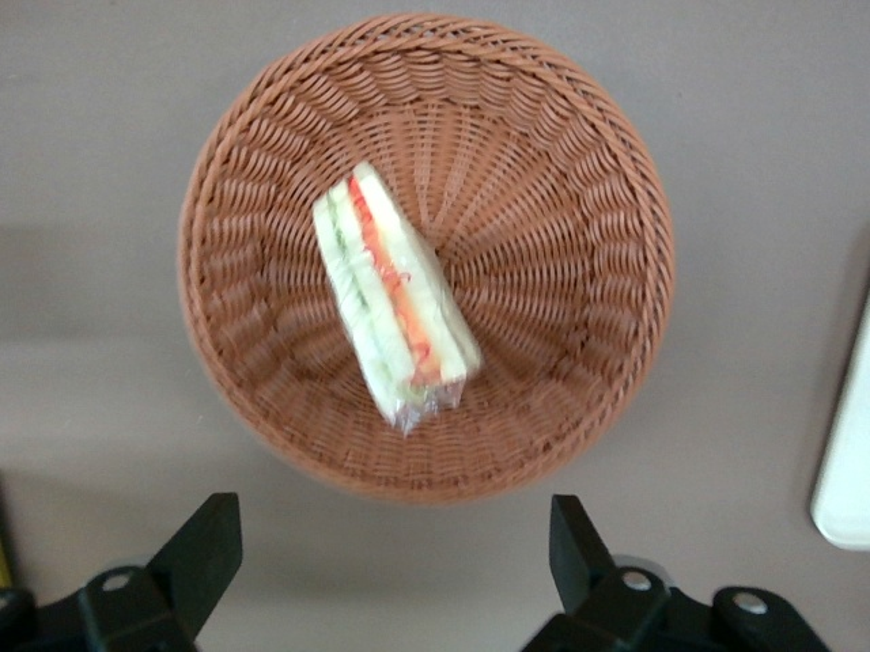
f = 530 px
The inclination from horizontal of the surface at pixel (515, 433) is 56 degrees.
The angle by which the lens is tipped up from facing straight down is 17 degrees.
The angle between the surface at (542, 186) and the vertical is 83 degrees.
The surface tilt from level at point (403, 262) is 42 degrees.
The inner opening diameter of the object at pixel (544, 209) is 27 centimetres.
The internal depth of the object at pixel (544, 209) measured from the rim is 4 centimetres.
